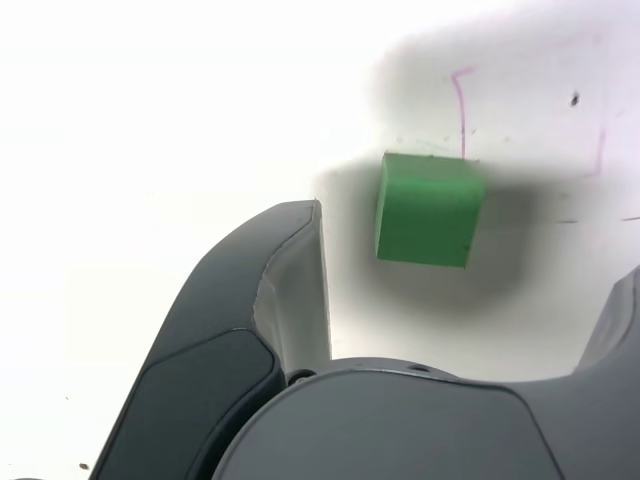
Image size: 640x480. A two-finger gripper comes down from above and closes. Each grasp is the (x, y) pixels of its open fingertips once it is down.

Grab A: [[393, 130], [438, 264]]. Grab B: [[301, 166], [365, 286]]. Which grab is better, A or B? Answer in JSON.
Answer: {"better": "A", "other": "misses"}

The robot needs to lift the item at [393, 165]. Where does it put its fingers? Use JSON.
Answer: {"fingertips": [[358, 194], [485, 208]]}

